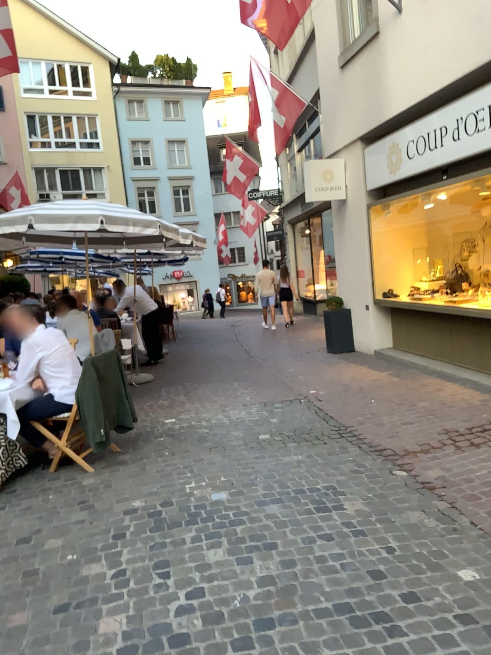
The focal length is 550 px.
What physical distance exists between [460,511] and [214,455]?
1.87m

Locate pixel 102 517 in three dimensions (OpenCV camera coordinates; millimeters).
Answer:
(-873, 1208, 3361)

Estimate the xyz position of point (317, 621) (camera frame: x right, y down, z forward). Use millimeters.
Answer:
(296, 1224, 2221)

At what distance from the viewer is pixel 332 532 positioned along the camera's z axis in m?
2.95

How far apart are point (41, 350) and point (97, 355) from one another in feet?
1.43

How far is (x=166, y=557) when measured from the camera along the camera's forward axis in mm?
2783

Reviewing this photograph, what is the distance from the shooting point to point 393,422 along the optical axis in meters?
4.79

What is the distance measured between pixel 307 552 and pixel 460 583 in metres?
0.72

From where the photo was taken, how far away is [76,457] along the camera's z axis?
4117 millimetres

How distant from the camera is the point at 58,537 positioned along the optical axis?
3.16 metres

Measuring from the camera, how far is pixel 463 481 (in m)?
3.55

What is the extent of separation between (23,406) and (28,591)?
5.99 feet

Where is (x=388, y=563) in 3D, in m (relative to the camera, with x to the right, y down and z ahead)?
(0.69, 1.16, 2.62)

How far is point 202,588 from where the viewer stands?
2.50 metres

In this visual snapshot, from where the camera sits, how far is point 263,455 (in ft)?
13.9

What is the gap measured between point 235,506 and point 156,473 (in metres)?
0.91

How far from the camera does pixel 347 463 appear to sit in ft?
13.1
